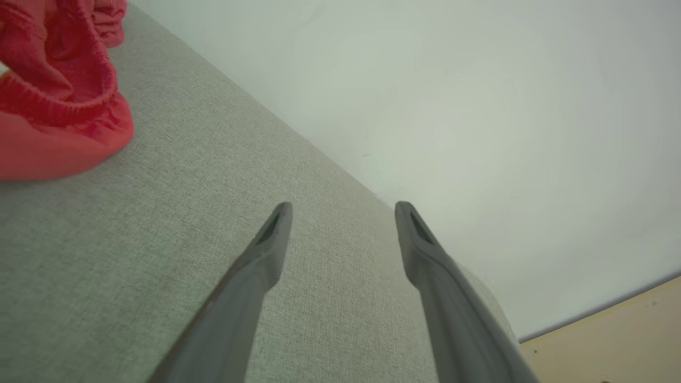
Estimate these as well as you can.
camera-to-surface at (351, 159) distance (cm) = 64
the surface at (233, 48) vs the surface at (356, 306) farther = surface at (233, 48)
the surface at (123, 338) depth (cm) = 12
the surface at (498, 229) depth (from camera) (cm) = 78
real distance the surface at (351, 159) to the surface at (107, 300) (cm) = 55
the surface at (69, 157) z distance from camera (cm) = 13
